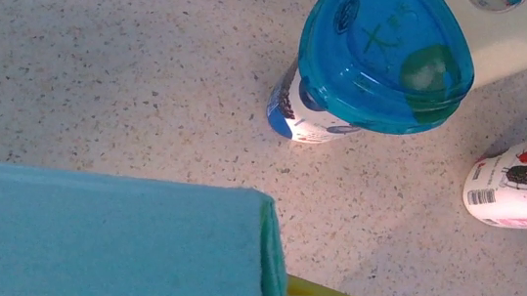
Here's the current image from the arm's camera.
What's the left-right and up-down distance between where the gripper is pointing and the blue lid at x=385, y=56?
right by 7.9 centimetres and up by 2.9 centimetres

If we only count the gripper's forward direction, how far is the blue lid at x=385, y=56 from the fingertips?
around 13.0 centimetres

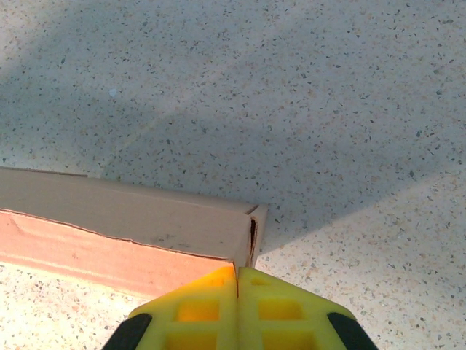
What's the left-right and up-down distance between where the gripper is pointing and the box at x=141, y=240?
left by 3.6 centimetres and up by 0.5 centimetres

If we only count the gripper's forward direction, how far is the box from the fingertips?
around 1.6 centimetres

